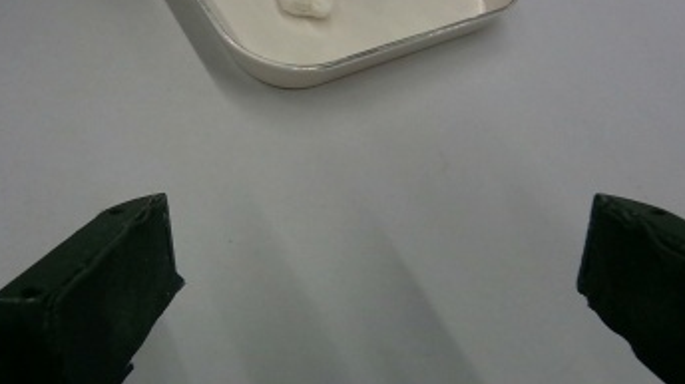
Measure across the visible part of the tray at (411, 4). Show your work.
Real size ≈ 13.7 cm
Edges: (176, 13), (498, 13)
Apparent size = 498 - 176 = 322 px
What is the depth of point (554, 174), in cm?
17.4
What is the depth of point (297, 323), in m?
0.124
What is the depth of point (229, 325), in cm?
11.9
